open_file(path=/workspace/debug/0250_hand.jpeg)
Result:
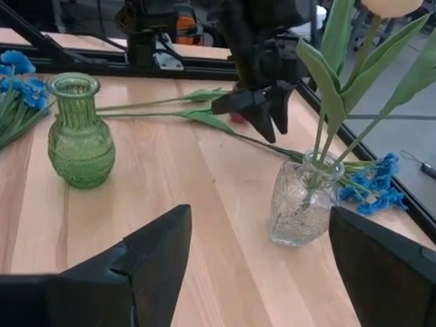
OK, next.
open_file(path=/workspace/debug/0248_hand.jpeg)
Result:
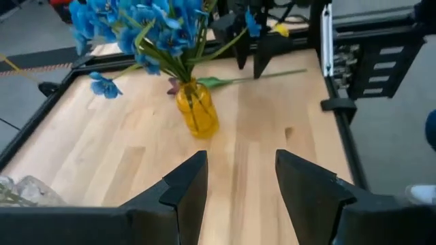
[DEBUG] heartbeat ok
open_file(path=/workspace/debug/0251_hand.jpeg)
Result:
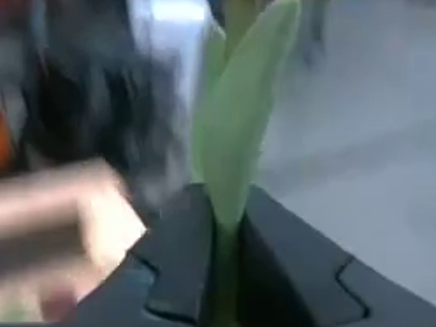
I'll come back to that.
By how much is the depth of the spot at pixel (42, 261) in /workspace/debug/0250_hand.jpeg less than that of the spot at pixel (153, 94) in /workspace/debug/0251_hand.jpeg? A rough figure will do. 215 cm
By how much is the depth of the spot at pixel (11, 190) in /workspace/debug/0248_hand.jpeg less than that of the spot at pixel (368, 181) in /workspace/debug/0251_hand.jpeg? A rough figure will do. 254 cm
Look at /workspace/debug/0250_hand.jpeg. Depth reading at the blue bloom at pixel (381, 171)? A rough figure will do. 45 cm
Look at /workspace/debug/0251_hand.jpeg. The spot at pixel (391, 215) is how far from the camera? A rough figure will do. 262 cm
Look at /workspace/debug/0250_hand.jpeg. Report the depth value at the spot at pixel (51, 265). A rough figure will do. 30 cm
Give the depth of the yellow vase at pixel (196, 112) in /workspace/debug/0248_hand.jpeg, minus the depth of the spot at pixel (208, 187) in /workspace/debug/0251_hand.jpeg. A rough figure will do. 29 cm
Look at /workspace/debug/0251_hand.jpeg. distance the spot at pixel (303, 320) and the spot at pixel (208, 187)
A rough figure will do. 4 cm
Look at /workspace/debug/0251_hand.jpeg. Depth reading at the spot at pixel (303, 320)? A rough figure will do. 7 cm
